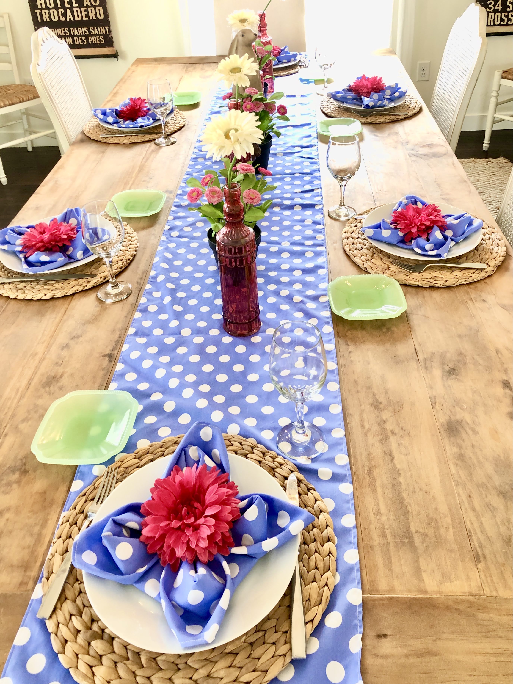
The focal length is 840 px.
The white dinner plate at pixel [149, 612] is roughly 273 mm across.
Edge to edge, the folded blue polka dot napkin at pixel [193, 580] spans 266 mm.
The real width of the red glass bottle at pixel [237, 269] is roughly 62 mm.
Tip to tip, the red glass bottle at pixel [237, 269] measures about 265 mm.
From the look of it, the white dinner plate at pixel [149, 612] is 1035 mm from the camera.
At full length, the silver knife at pixel [296, 587] measures close to 228 mm.
